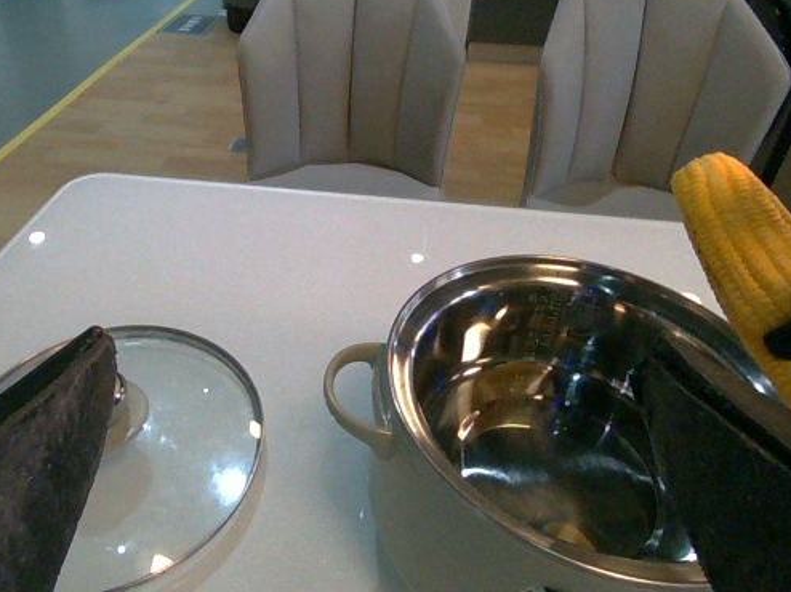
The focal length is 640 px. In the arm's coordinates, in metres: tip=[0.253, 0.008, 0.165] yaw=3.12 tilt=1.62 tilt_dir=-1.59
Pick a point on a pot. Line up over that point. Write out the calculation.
Pot: at (517, 480)
Going straight down, the gripper lands: below the image
Offset right in the image ≈ 0.137 m
Offset up in the image ≈ 0.226 m
Image right, in the arm's axes = (cos(yaw), sin(yaw)) = (cos(3.12), sin(3.12)) = (-1.000, 0.022)
Image up, in the arm's axes = (-sin(yaw), cos(yaw)) = (-0.022, -1.000)
Move = offset right × image right + offset up × image up = 0.137 × (-1.000, 0.022) + 0.226 × (-0.022, -1.000) = (-0.142, -0.223) m
Target = tip + move = (0.253, 0.008) + (-0.142, -0.223) = (0.111, -0.215) m
Distance to move = √((-0.142)² + (-0.223)²) = 0.264 m
Already lined up (within 0.02 m)? 0.264 ≥ 0.02, so no
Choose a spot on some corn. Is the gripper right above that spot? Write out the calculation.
Corn: at (767, 271)
Going straight down, the gripper lands: below the image
Offset right in the image ≈ 0.167 m
Offset up in the image ≈ 0.128 m
Image right, in the arm's axes = (cos(yaw), sin(yaw)) = (cos(3.12), sin(3.12)) = (-1.000, 0.022)
Image up, in the arm's axes = (-sin(yaw), cos(yaw)) = (-0.022, -1.000)
Move = offset right × image right + offset up × image up = 0.167 × (-1.000, 0.022) + 0.128 × (-0.022, -1.000) = (-0.170, -0.124) m
Target = tip + move = (0.253, 0.008) + (-0.170, -0.124) = (0.083, -0.116) m
Distance to move = √((-0.170)² + (-0.124)²) = 0.210 m
Lined up (within 0.02 m)? 0.210 ≥ 0.02, so no
